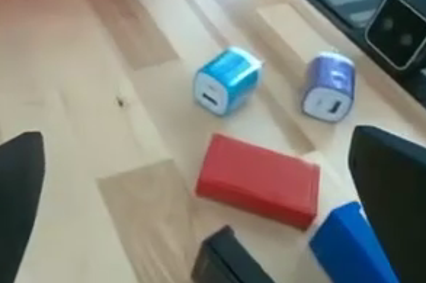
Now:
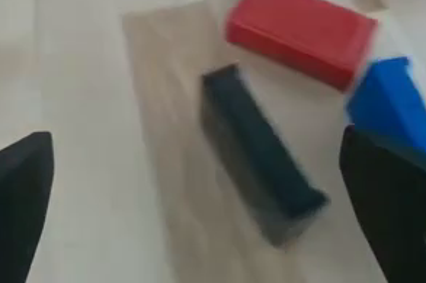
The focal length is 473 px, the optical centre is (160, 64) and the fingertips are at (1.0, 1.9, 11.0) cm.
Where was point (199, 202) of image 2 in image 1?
out of view
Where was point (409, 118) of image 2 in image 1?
[376, 257]
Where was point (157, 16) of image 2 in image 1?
[131, 178]
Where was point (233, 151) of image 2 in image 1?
out of view
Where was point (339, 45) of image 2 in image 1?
[299, 193]
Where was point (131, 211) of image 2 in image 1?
out of view
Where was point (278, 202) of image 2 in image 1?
out of view
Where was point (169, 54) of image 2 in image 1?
[149, 215]
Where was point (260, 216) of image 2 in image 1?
out of view
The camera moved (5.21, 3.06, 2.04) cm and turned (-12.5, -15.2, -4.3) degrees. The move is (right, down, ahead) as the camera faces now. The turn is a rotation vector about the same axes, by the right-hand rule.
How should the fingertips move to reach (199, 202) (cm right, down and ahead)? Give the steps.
Match in image 1: out of view, so can't triangulate
Depth: about 18.5 cm
Right of the camera = (x - centre x) * depth / focal length = (199 - 160) * 18.5 / 473 = 1.5 cm
Down from the camera = (y - centre y) * depth / focal length = (202 - 64) * 18.5 / 473 = 5.4 cm
From the fingertips = (right, down, depth) - fingertips = (1.5, 5.4, 18.5) - (1.0, 1.9, 11.0) = (0.5, 3.5, 7.5) cm
Would the fingertips close on that exact spot? no
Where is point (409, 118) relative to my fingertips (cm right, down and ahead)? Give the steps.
Match in image 1: (376, 257)
Lens distortion: small
With the camera's turn undone = (376, 257) rotated by (12.5, 15.2, 4.3) degrees = (515, 188)
Shift in x = 515 - 409 = 106 px
Pixels from centre = 515 - 160 = 355 px
Depth = (focal length * move right - pixels from centre * move ahead) / shift = (473 * 5.21 - 355 * 2.04) / 106 = (2464.33 - 724.2) / 106 = 1740.13 / 106 = 16.4 cm
Right of the camera = (x - centre x) * depth / focal length = (409 - 160) * 16.4 / 473 = 8.6 cm
Down from the camera = (y - centre y) * depth / focal length = (118 - 64) * 16.4 / 473 = 1.9 cm
From the fingertips = (right, down, depth) - fingertips = (8.6, 1.9, 16.4) - (1.0, 1.9, 11.0) = (7.6, 0.0, 5.4) cm
Would the fingertips close on that exact spot? no
